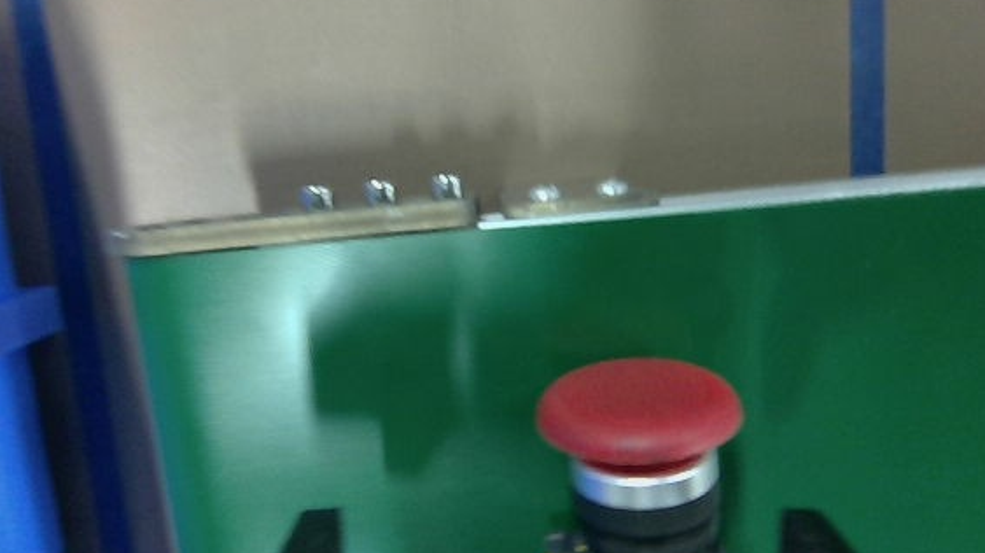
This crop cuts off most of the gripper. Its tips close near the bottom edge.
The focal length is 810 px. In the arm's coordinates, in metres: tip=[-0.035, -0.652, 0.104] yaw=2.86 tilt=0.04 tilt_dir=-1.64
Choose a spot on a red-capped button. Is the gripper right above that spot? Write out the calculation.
Red-capped button: pixel (616, 413)
Going straight down, the gripper lands at: (561, 474)
Offset right in the picture ≈ 0.012 m
Offset up in the picture ≈ 0.017 m
Picture right, in the arm's axes = (cos(yaw), sin(yaw)) = (cos(2.86), sin(2.86)) = (-0.961, 0.278)
Picture up, in the arm's axes = (-sin(yaw), cos(yaw)) = (-0.278, -0.961)
Move = offset right * picture right + offset up * picture up = 0.012 * (-0.961, 0.278) + 0.017 * (-0.278, -0.961) = (-0.016, -0.013) m
Target = tip + move = (-0.035, -0.652) + (-0.016, -0.013) = (-0.051, -0.665) m
Length of the move = sqrt((-0.016)^2 + (-0.013)^2) = 0.021 m
Lined up (within 0.02 m)? 0.021 >= 0.02, so no
